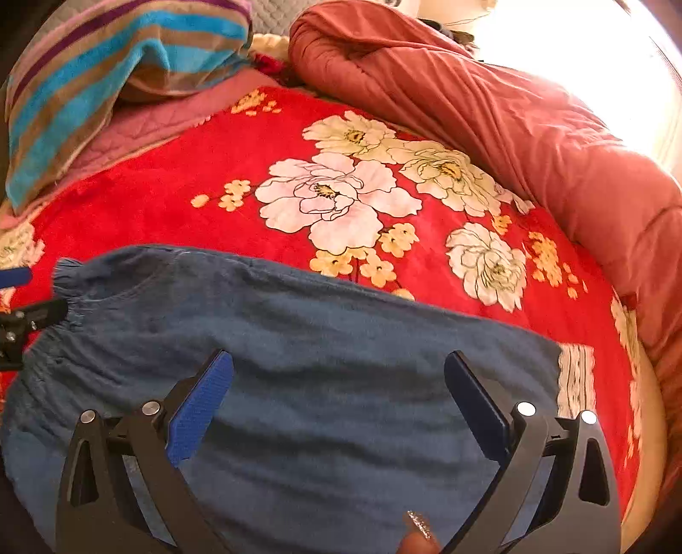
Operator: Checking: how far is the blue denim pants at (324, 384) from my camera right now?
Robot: Approx. 13.7 centimeters
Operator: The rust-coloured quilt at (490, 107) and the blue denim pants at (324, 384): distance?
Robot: Approx. 45.9 centimeters
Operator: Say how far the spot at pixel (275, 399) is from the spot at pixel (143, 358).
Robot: Approx. 8.3 centimeters
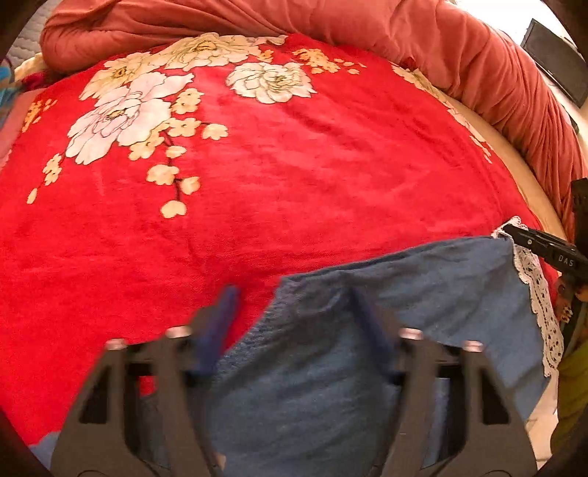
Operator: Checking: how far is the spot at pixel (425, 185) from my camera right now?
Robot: Approx. 18.7 centimeters
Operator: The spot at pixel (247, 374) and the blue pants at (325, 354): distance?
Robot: Approx. 3.7 centimeters
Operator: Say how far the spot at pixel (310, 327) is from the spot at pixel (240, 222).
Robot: Approx. 7.3 centimeters
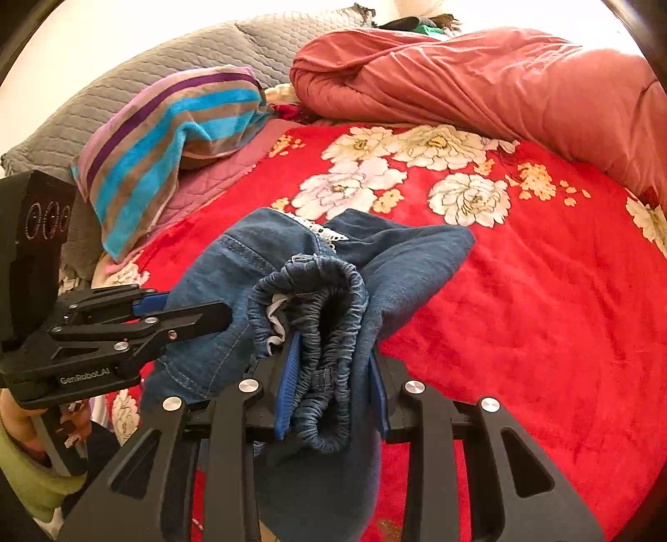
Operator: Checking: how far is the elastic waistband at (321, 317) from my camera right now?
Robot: Approx. 11.9 centimeters
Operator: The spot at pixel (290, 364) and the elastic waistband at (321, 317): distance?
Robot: Approx. 3.3 centimeters
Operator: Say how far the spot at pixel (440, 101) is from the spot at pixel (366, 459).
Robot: Approx. 53.0 centimeters
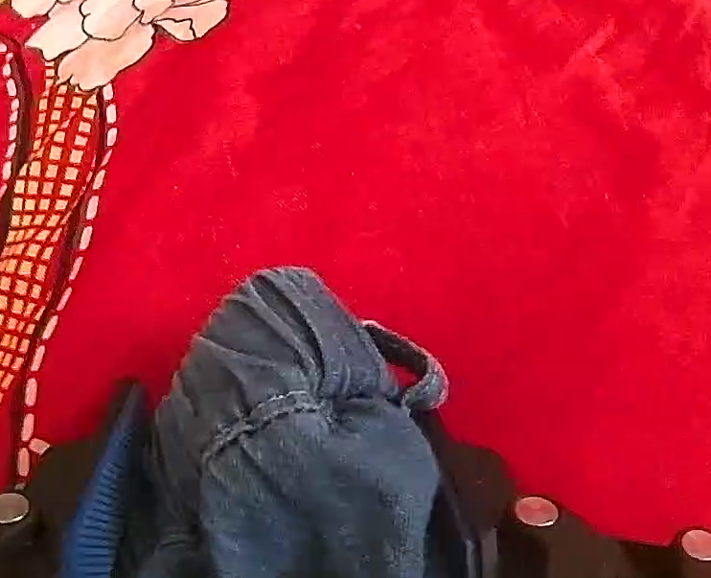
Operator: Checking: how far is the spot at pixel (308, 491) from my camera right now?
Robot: Approx. 8.1 centimeters
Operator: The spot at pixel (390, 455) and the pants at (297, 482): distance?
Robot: Approx. 1.4 centimeters
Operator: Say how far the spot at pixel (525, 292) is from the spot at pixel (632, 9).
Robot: Approx. 11.1 centimeters
